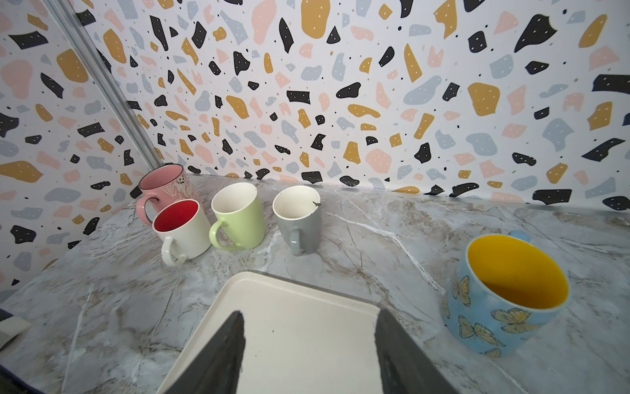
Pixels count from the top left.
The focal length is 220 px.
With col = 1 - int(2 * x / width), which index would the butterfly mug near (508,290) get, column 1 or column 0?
Column 0.
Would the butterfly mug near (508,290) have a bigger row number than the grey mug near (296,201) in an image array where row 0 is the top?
Yes.
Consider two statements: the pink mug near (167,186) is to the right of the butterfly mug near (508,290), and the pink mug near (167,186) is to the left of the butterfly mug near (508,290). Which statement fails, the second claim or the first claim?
The first claim.
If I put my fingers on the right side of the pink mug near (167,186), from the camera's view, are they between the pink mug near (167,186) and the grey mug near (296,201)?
Yes.
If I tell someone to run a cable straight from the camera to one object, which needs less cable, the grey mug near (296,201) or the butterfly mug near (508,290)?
The butterfly mug.
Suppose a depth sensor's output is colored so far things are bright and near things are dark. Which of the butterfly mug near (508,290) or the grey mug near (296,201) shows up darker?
The butterfly mug.
